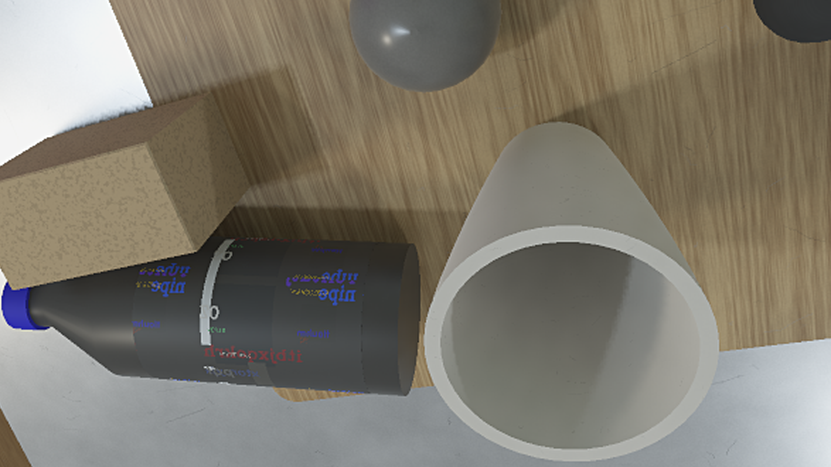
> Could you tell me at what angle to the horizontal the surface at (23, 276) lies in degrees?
roughly 0 degrees
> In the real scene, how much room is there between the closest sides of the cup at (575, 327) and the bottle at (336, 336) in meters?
roughly 0.033 m
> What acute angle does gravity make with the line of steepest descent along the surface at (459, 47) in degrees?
roughly 54 degrees
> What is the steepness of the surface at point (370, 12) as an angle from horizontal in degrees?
roughly 38 degrees
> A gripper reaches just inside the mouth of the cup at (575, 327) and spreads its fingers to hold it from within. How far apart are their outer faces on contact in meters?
roughly 0.073 m
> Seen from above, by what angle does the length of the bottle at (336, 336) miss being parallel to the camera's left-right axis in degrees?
roughly 2 degrees
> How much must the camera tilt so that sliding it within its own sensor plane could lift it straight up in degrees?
roughly 61 degrees
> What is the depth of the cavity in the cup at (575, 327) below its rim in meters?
roughly 0.122 m
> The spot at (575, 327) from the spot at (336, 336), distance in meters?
roughly 0.095 m
